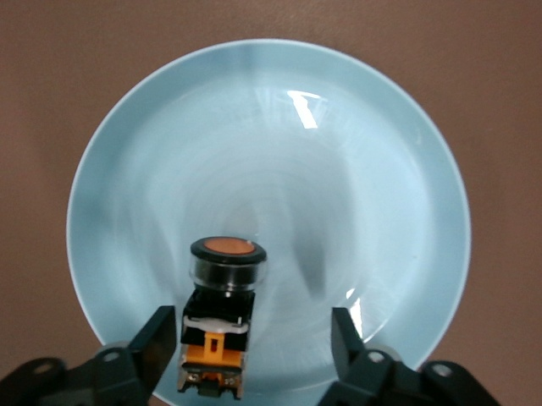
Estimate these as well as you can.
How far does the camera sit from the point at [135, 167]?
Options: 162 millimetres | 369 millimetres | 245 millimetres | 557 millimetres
162 millimetres
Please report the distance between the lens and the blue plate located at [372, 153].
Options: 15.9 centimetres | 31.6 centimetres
15.9 centimetres
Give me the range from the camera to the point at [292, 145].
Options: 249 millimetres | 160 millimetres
160 millimetres
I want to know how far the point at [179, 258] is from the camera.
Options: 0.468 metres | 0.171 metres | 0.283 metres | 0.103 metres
0.171 metres
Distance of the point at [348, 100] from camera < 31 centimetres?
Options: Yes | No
Yes
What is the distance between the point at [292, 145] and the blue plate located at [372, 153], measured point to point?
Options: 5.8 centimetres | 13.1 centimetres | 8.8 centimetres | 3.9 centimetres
3.9 centimetres
